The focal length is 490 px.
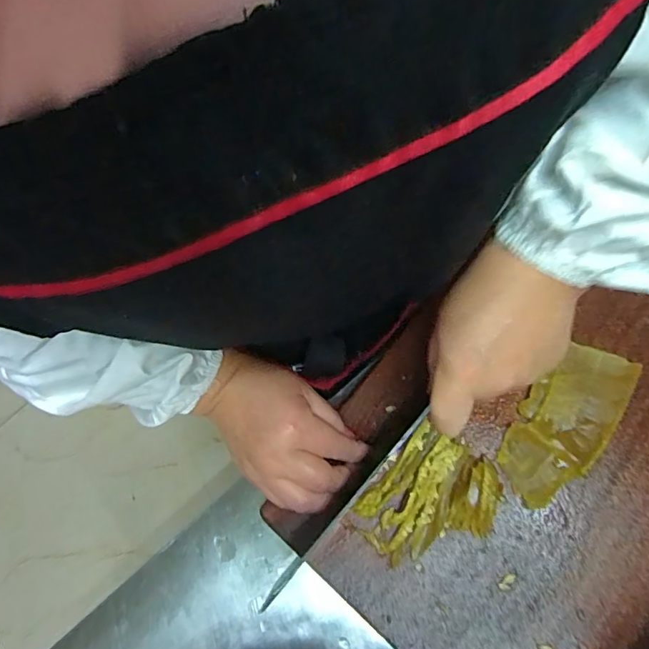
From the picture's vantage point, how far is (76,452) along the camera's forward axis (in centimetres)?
123.4

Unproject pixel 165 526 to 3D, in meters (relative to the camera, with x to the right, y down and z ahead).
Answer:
(-0.378, 0.479, 1.143)

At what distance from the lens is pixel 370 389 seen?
0.417m

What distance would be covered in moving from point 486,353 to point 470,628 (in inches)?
8.11

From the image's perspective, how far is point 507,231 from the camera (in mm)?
275

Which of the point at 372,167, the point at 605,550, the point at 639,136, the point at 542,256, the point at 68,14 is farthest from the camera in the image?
the point at 605,550

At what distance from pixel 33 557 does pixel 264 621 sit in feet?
3.476

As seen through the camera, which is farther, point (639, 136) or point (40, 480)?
point (40, 480)

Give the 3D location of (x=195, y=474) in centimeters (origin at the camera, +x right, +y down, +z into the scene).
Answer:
(-32.0, 37.0, 119.3)

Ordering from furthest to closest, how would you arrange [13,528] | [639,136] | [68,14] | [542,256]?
[13,528] > [542,256] > [639,136] > [68,14]

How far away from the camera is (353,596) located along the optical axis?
14.37 inches

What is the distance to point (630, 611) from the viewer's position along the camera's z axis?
0.348 meters

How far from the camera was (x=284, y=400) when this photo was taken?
0.355m

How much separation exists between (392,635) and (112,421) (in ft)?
3.515

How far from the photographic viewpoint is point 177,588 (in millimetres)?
405

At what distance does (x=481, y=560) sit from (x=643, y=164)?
0.285m

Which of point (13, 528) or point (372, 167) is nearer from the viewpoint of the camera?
point (372, 167)

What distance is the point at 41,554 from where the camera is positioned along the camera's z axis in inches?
45.62

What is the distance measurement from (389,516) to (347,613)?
8.8 cm

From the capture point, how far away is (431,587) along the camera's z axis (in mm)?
362

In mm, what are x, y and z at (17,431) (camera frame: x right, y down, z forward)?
(-819, 285, 1268)

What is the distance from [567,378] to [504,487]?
0.334ft

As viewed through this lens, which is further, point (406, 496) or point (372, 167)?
point (406, 496)
